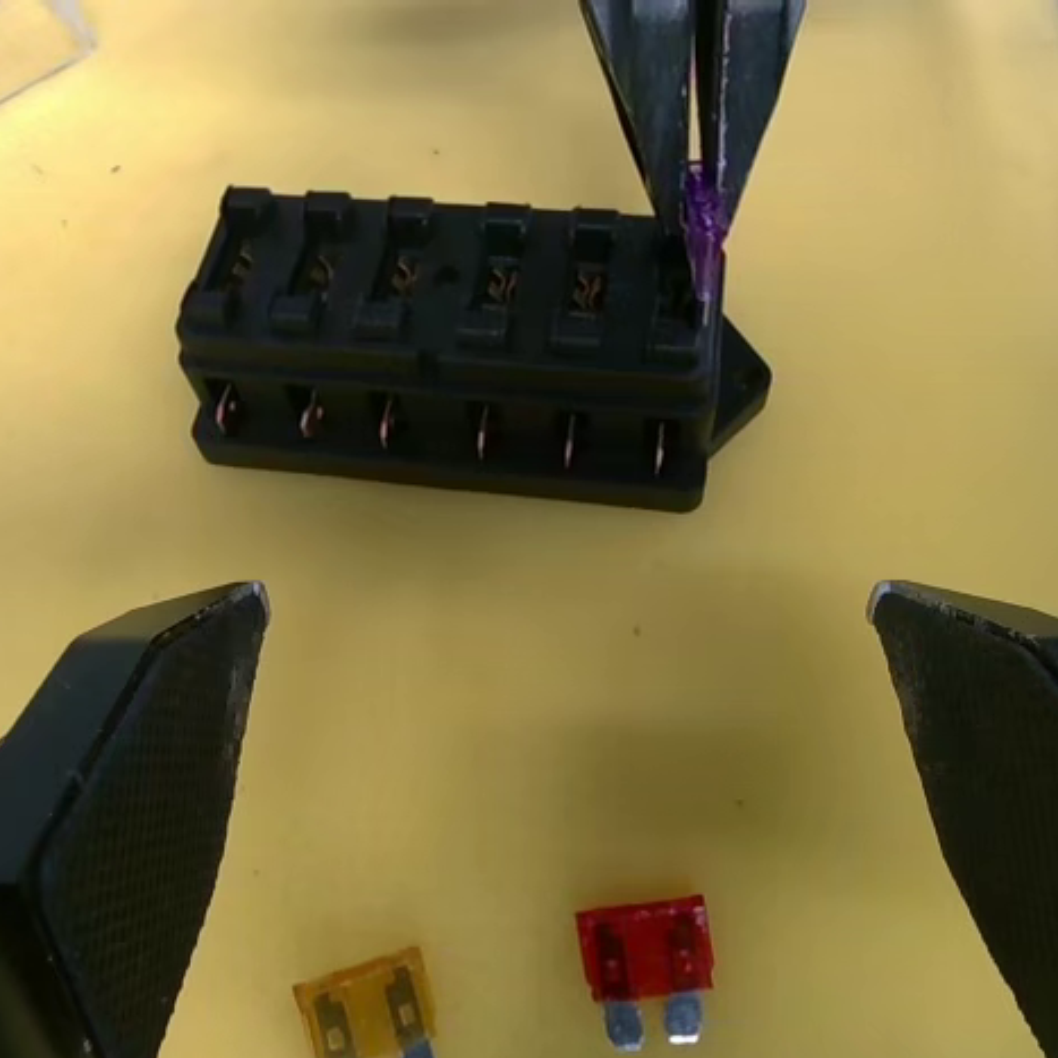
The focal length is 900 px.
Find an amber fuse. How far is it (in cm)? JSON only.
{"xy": [363, 1007], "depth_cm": 12.3}
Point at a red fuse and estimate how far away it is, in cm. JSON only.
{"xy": [644, 943], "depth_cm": 12.3}
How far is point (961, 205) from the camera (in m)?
0.185
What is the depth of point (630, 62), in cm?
12.7
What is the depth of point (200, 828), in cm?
8.1
